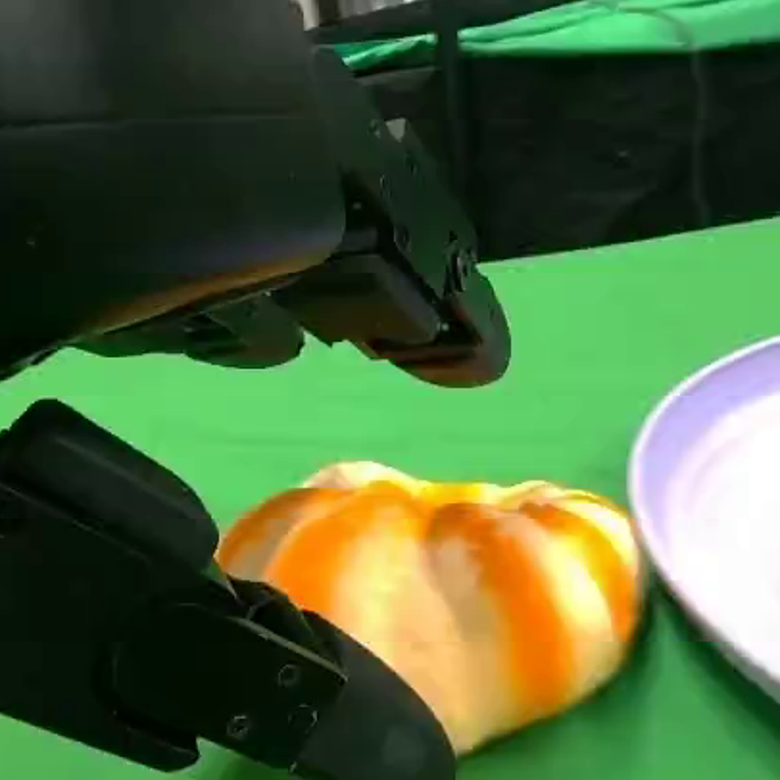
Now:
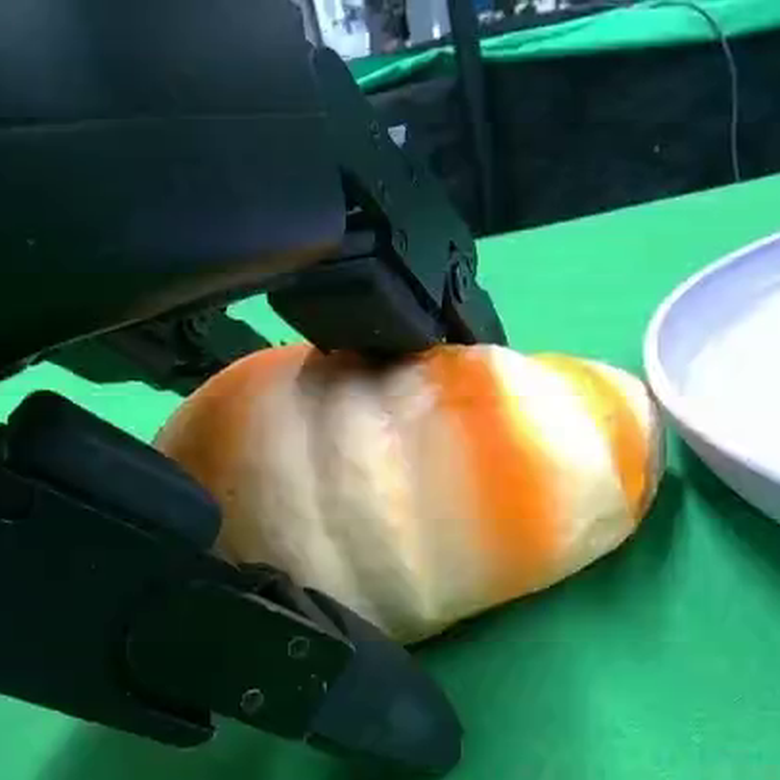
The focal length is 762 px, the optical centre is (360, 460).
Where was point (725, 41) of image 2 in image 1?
[695, 54]
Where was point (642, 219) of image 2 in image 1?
[616, 265]
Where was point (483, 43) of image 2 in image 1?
[462, 33]
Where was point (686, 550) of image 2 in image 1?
[665, 679]
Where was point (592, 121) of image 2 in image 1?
[564, 122]
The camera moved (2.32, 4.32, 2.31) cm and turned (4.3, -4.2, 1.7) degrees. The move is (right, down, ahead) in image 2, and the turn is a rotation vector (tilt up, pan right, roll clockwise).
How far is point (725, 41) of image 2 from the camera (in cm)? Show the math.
In image 1: (695, 54)
Lens distortion: too large to triangulate
Depth ≈ 67.5 cm
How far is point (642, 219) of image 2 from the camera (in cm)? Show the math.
In image 1: (616, 265)
Lens distortion: small
Without the rotation = (616, 265) rotated by (-4.3, 4.2, -1.7) degrees = (670, 312)
Disparity in y = 312 - 219 = 93 px
Pixels from centre = 312 - 460 = -148 px
Depth = (focal length × move down - pixels from centre × move ahead) / disparity = (762 × 4.32 - (-148) × 2.31) / 93 = (3291.84 - (-341.88)) / 93 = 3633.72 / 93 = 39.1 cm
